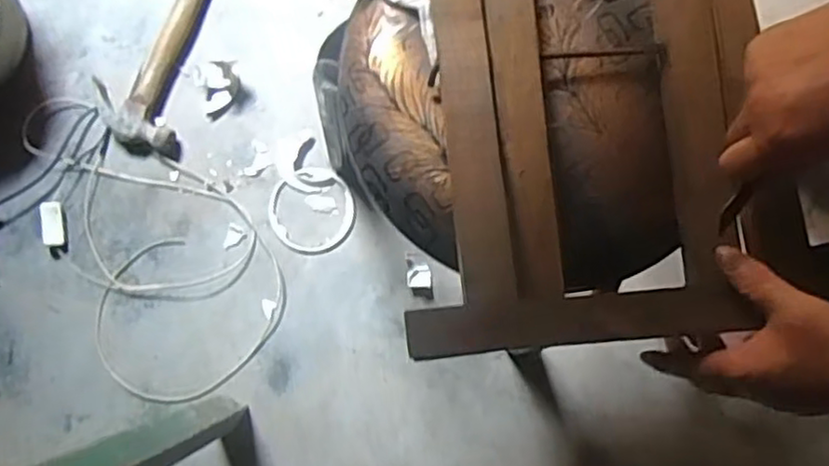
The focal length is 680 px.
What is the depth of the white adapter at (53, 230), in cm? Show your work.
Endpoints: (51, 201), (56, 259)
Physical size ≈ 8.2 cm
Apparent size = √((56 − 51)² + (259 − 201)²) = 58 px
Depth = focal length × physical size ÷ apparent size = 680 × 8.2 ÷ 58 = 96.1 cm
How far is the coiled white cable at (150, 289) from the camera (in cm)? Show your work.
Endpoints: (171, 161), (171, 404)
Physical size ≈ 33.9 cm
Apparent size = 404 − 161 = 243 px
Depth = focal length × physical size ÷ apparent size = 680 × 33.9 ÷ 243 = 94.9 cm
